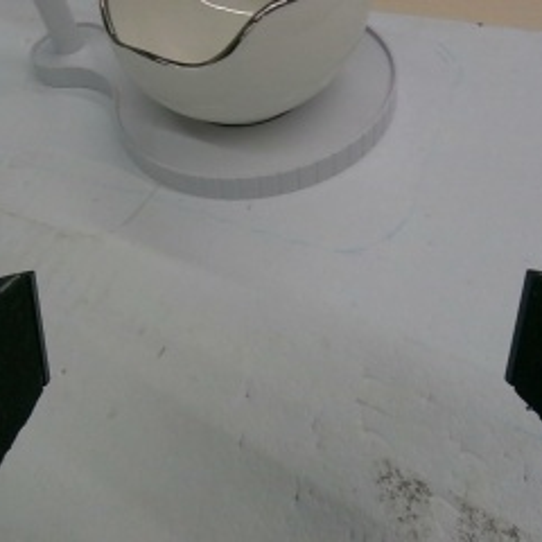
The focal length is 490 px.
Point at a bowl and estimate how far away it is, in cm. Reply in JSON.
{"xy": [231, 59], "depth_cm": 20.7}
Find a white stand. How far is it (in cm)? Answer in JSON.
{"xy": [229, 163], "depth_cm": 25.6}
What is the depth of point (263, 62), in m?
0.210
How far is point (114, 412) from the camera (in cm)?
20.3
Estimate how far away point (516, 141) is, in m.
0.255
